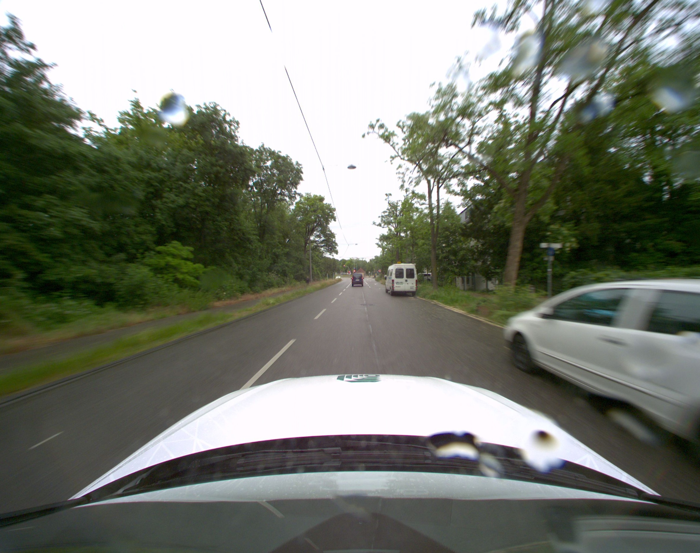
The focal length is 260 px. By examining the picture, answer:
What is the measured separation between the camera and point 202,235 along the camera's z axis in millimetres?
22414

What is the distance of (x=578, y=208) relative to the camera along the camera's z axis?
1417cm

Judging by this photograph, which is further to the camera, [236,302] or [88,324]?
[236,302]

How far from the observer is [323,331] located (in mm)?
7209

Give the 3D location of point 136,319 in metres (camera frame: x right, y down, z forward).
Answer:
(-9.06, 1.80, 10.85)

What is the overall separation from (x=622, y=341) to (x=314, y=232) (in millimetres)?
57972

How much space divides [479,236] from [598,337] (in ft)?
50.7

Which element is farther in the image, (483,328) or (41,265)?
(41,265)

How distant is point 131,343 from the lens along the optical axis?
6.41m

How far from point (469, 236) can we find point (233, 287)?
18619 millimetres

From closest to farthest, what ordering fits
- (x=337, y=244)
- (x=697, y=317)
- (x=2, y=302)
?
(x=697, y=317) → (x=2, y=302) → (x=337, y=244)

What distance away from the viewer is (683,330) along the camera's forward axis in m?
2.26

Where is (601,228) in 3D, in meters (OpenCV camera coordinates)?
(13.78, -2.54, 14.64)

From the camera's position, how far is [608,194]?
44.3 ft

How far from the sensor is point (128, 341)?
21.2 ft

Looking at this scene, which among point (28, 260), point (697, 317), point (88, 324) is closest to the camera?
point (697, 317)

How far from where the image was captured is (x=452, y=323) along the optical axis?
8479 mm

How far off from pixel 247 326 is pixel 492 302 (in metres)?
8.85

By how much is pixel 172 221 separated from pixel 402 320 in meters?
19.2

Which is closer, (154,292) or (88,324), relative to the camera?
(88,324)

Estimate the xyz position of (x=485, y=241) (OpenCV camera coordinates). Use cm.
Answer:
(856, -218, 1719)

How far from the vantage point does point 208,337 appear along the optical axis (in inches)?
285

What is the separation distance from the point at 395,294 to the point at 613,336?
1846cm
